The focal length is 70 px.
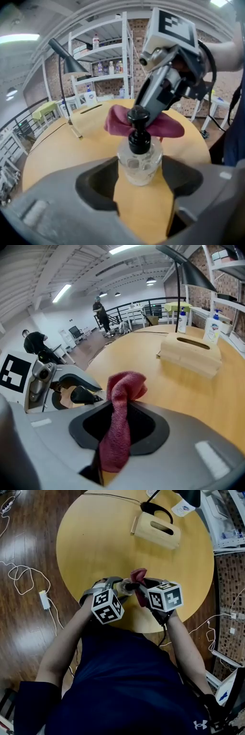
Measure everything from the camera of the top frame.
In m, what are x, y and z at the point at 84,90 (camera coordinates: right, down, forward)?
(-1.002, -0.813, 1.722)

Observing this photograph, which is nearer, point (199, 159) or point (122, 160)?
point (122, 160)

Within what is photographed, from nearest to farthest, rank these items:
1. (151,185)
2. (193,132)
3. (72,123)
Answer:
(151,185) < (193,132) < (72,123)

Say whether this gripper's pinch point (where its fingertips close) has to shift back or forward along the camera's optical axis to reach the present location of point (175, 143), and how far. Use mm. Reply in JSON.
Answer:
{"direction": "forward", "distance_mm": 96}

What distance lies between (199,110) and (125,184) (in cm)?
210.0

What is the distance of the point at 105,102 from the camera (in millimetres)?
427

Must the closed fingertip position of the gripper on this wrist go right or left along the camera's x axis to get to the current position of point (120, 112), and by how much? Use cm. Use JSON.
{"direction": "left", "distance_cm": 3.3}

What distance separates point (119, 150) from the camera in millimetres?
99

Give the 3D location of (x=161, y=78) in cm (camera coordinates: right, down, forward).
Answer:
(4.4, -5.2, 6.8)

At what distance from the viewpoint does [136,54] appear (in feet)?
3.420

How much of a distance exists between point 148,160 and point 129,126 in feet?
0.178

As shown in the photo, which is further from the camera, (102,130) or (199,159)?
(102,130)

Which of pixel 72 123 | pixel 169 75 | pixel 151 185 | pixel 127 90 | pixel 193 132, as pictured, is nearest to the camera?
pixel 169 75

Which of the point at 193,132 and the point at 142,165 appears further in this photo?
the point at 193,132

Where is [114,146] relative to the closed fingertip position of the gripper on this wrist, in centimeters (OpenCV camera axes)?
(-6.1, 3.0, 14.0)

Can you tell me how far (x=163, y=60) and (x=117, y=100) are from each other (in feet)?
2.234

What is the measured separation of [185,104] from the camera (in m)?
1.197

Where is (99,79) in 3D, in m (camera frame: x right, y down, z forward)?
(-0.342, -0.589, 0.923)

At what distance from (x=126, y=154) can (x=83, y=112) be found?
1.105ft

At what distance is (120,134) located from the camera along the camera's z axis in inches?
4.20

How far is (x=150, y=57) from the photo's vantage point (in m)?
0.083

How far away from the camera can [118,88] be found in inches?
60.19

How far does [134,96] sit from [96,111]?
1.343m

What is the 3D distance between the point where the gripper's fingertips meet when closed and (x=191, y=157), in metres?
0.185

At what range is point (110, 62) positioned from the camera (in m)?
0.848

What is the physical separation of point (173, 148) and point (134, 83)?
1.492 m

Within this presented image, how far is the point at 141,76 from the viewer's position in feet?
4.115
